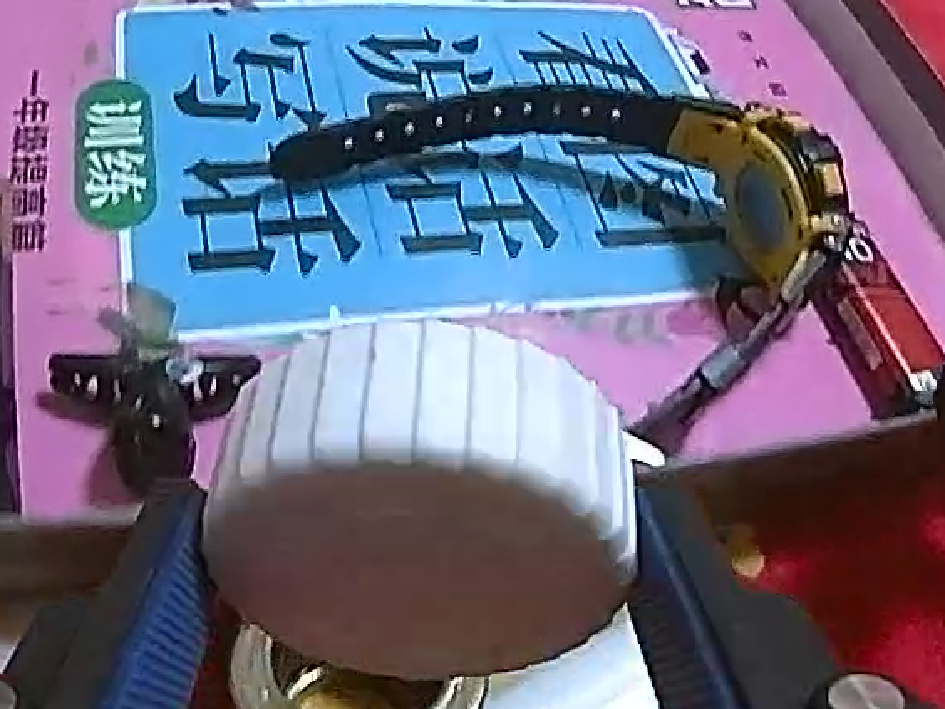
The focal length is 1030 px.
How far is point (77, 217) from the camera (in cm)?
23.1
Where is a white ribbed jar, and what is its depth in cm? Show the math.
Position in the image: (423, 475)
Endpoints: (214, 478), (633, 524)
Apparent size = sqrt((633 - 214)^2 + (524 - 478)^2) = 422 px
Real size ≈ 4.3 cm
Distance = focal length * real size / apparent size = 1030 * 4.3 / 422 = 10.5 cm
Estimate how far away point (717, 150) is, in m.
0.253
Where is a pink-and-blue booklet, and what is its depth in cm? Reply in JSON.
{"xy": [37, 5], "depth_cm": 27.6}
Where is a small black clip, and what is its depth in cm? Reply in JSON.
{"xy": [146, 391], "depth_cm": 18.9}
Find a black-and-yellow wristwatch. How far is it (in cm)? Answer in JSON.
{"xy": [774, 190], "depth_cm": 23.7}
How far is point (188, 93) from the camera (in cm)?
26.4
